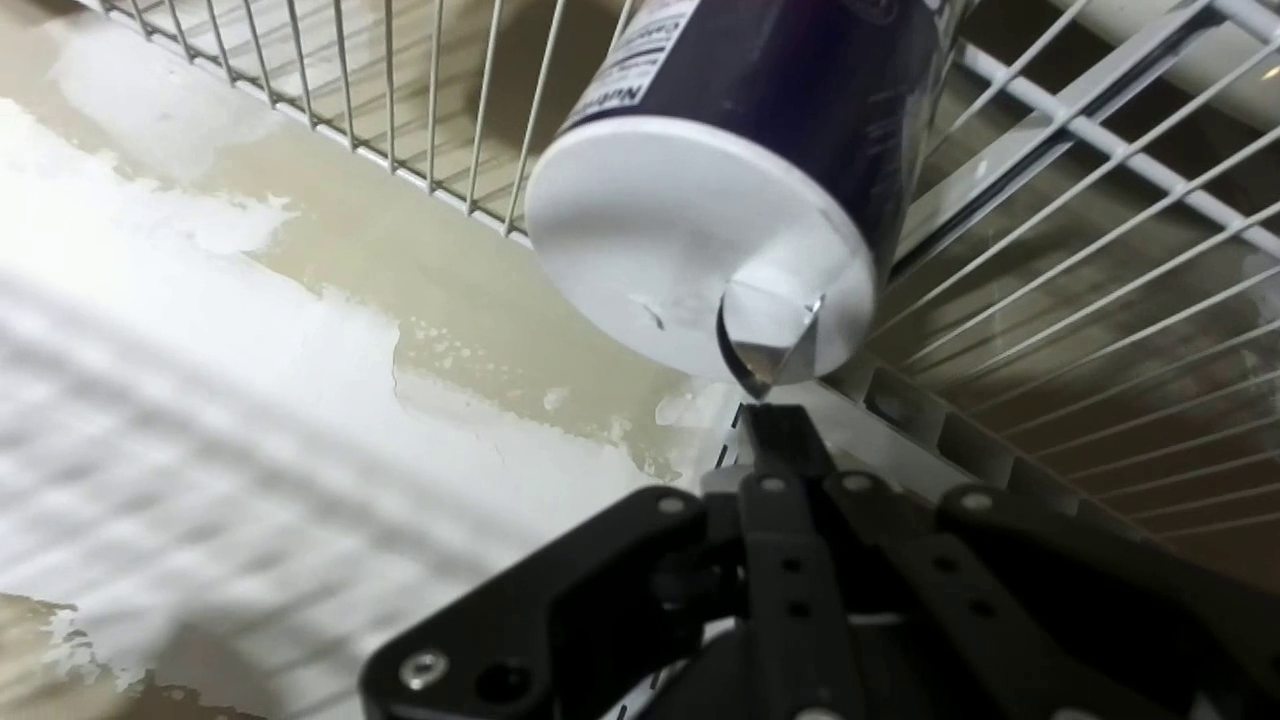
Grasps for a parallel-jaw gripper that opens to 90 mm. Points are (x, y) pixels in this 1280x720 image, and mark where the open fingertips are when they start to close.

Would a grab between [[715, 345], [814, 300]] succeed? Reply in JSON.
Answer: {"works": true}

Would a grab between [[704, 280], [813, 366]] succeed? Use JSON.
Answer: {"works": false, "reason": "slips"}

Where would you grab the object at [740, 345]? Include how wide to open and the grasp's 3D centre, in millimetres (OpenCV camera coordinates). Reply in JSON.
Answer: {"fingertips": [[713, 355], [830, 296]], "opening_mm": 42, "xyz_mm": [27, -8, 167]}

